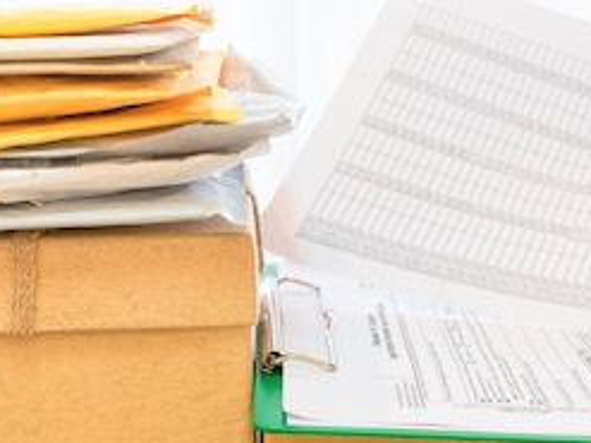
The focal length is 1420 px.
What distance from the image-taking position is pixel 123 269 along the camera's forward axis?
0.62 m

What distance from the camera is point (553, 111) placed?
790mm

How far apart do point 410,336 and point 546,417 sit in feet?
0.38

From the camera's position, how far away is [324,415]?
594mm

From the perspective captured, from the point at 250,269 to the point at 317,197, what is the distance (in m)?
0.13

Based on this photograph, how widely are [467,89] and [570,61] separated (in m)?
0.07

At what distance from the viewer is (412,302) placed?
2.48 ft

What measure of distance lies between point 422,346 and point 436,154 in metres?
0.12

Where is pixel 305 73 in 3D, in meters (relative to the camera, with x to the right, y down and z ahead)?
(0.01, -0.15, 1.44)

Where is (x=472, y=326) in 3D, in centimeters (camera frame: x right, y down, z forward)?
(9, 5, 71)

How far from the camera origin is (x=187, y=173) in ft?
2.03

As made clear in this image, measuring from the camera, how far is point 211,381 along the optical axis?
63 centimetres

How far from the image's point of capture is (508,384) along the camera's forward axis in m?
0.64

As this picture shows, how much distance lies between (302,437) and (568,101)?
27cm

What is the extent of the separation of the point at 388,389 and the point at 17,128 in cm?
20

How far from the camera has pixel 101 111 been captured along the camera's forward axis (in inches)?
24.3

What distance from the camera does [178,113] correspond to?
2.02ft

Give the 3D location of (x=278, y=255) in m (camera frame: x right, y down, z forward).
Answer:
(-0.01, 0.02, 0.73)
